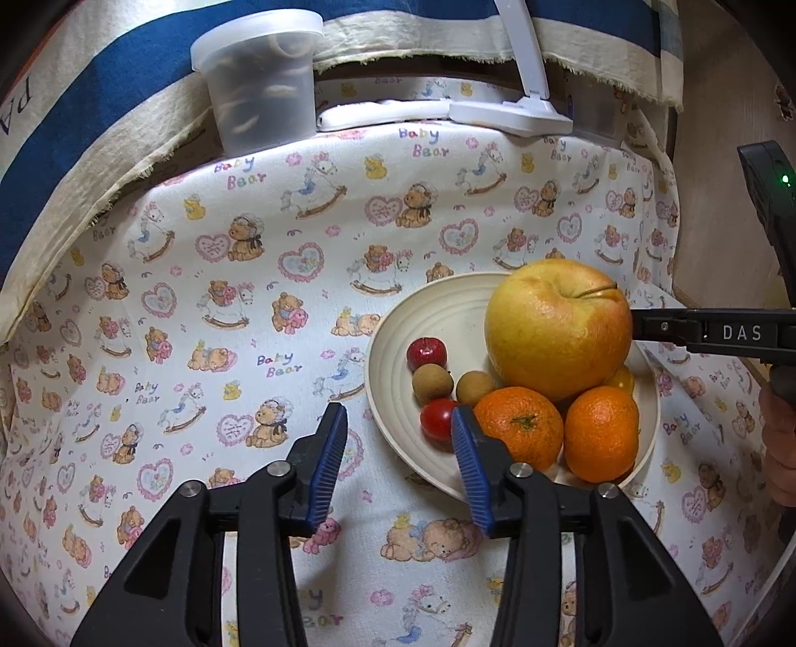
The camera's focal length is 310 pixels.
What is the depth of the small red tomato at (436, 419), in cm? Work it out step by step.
True size ≈ 2.3 cm
Edge pixels: (433, 440), (440, 398)
Size in pixels = √((440 − 433)² + (440 − 398)²) = 43 px
Distance = focal length × true size / size in pixels = 310 × 2.3 / 43 = 16.6 cm
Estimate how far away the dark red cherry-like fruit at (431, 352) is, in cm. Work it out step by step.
True size ≈ 2.5 cm
Edge pixels: (406, 355), (446, 351)
Size in pixels = √((446 − 406)² + (355 − 351)²) = 40 px
Distance = focal length × true size / size in pixels = 310 × 2.5 / 40 = 19.4 cm
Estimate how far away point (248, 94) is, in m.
0.144
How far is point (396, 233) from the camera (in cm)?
23.4
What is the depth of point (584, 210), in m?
0.263
